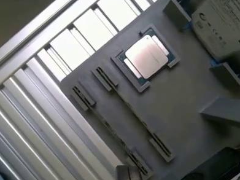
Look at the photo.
measured distance the grey tray located at column 186, row 91 to the thin ram located at column 139, row 116 ... 2.7 inches
the surface at column 113, row 102 range from camera ... 12.2 inches
straight-line distance the surface at column 13, row 26 to the surface at column 164, row 114 ... 42.1 inches
the thin ram located at column 139, row 116 z distance from camera ... 11.9 inches
depth reading for the grey tray located at column 186, row 91 ... 12.3 inches
camera depth of the surface at column 164, row 114 ... 12.2 inches
distance from the surface at column 94, row 152 to the surface at column 92, row 144 ... 0.4 inches
depth diff the surface at column 13, row 26 - the surface at column 92, row 144 ... 32.9 inches
